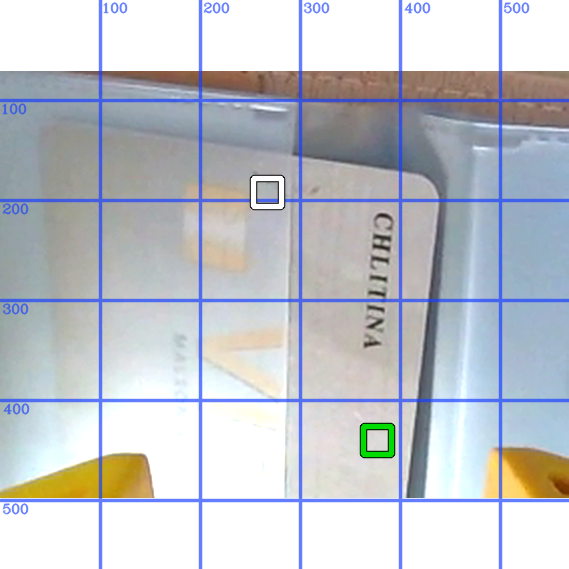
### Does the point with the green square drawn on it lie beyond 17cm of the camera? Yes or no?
no

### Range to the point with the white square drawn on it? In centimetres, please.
9.6cm

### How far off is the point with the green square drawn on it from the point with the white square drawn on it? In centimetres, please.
3.5cm

